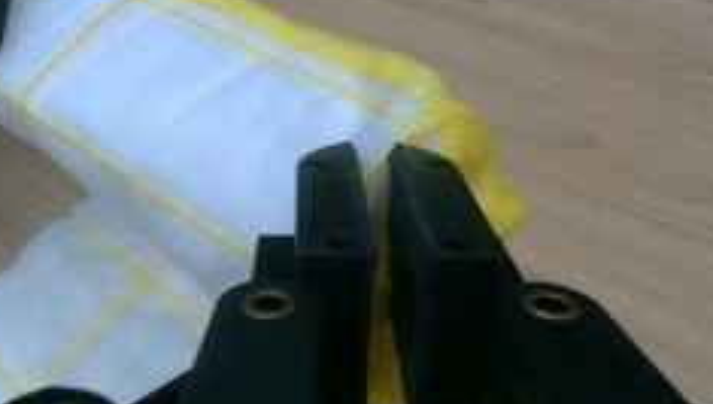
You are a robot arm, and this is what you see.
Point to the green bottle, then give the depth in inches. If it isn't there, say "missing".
missing

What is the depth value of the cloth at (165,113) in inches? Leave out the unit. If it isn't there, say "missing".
4.5

